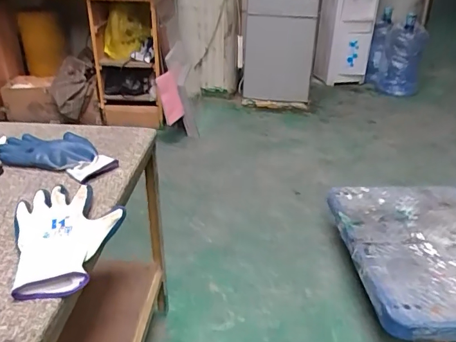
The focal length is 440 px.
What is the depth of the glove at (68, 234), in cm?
56.9
